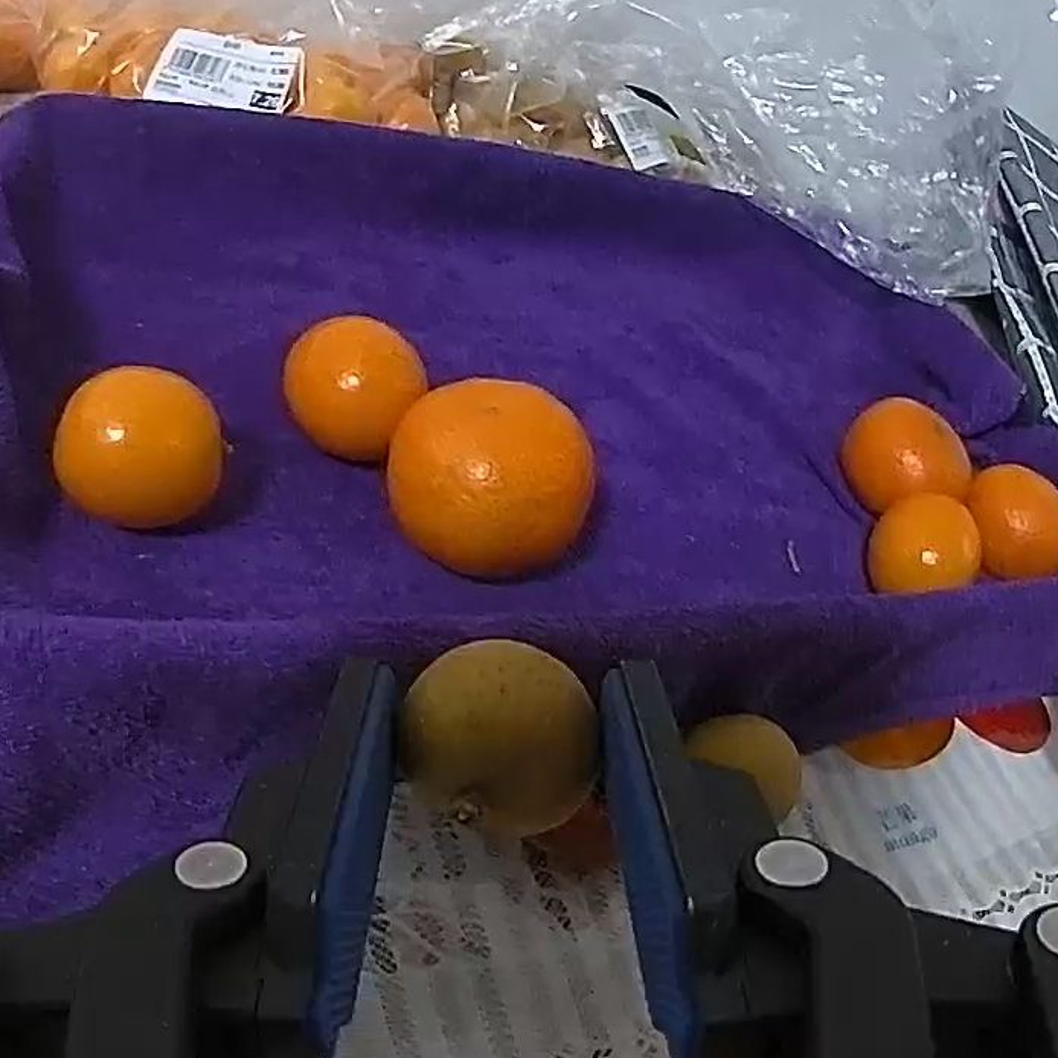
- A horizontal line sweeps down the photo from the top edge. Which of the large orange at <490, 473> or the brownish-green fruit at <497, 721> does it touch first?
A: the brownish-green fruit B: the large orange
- B
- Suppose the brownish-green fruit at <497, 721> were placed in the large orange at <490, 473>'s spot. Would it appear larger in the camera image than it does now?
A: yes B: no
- B
